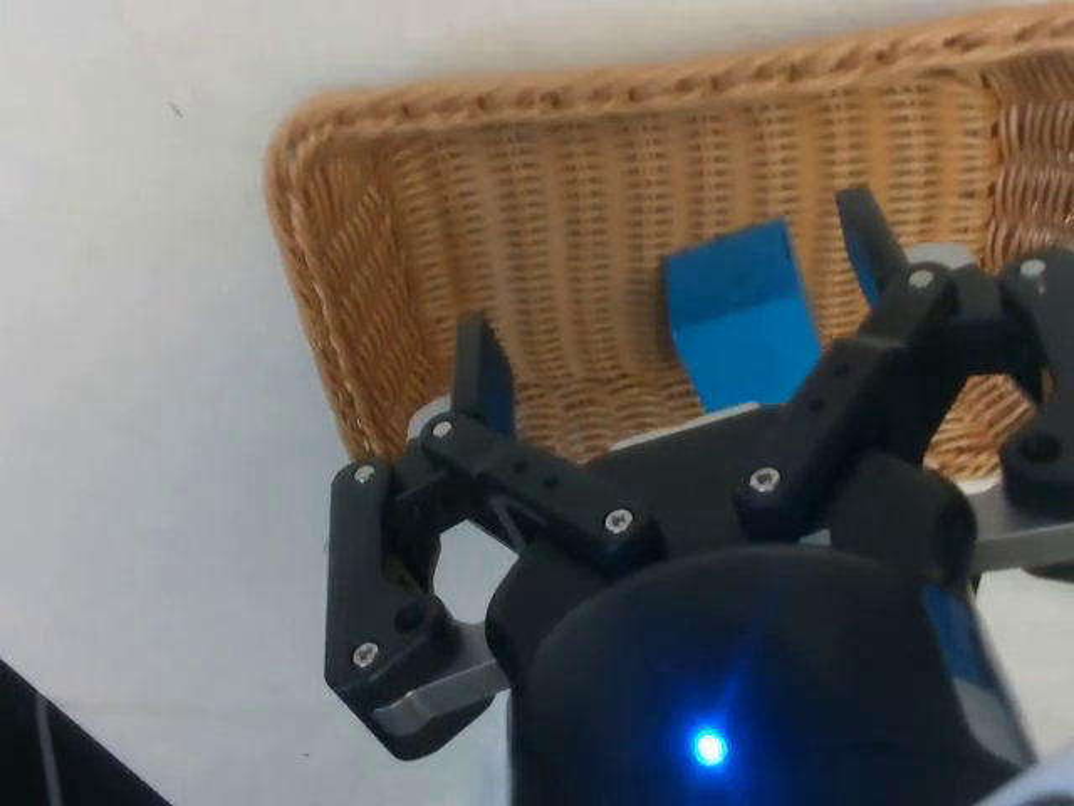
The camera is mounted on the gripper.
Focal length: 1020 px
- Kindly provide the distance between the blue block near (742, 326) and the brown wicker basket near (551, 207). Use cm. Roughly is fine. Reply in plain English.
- Going straight from the blue block near (742, 326) to the brown wicker basket near (551, 207) covers 9 cm.
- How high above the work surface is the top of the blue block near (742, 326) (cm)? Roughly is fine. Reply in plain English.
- The top of the blue block near (742, 326) is 7 cm above the work surface.
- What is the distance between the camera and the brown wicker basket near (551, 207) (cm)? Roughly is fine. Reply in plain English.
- The brown wicker basket near (551, 207) is at a depth of 41 cm.
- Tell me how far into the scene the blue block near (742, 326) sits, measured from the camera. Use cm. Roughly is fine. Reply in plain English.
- The range from the camera to the blue block near (742, 326) is 38 cm.
